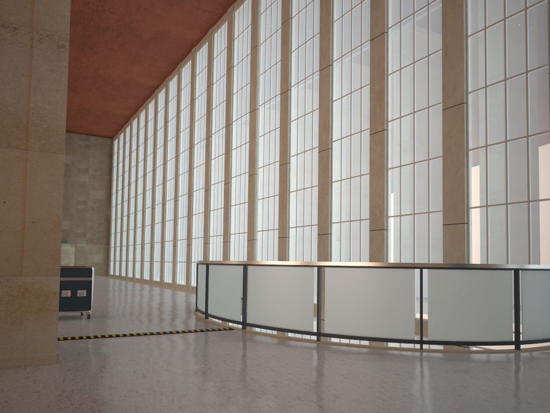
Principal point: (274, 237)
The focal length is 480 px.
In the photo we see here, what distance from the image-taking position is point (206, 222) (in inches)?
1226

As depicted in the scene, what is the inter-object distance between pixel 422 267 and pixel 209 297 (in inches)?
261

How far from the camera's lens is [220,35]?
101ft

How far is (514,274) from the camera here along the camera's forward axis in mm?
9839

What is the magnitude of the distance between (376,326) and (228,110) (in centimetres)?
2173

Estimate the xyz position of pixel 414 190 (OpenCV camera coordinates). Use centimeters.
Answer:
(456, -153, 1549)

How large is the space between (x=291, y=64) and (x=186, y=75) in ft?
53.2

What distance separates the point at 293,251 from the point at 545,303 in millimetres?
12764

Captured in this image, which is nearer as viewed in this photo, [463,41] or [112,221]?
[463,41]

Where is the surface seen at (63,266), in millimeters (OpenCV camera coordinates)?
(-6082, 842, 13677)

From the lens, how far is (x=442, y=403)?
5.97m

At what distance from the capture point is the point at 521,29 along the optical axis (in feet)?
40.9

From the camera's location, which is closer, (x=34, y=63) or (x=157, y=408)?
(x=157, y=408)

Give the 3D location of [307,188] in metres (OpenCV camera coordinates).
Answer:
(1.44, -2.17, 21.03)

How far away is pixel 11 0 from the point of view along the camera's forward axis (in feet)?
25.7

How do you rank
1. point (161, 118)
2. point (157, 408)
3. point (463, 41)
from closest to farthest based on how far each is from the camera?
point (157, 408)
point (463, 41)
point (161, 118)

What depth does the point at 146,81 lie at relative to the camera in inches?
1629

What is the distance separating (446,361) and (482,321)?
1576mm

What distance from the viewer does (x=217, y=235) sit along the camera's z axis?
29811 mm

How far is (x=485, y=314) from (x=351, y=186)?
9527mm

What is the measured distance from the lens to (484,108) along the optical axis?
43.8ft

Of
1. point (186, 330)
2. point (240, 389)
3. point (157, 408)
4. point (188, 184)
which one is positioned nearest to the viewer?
point (157, 408)

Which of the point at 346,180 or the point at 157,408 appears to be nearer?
the point at 157,408
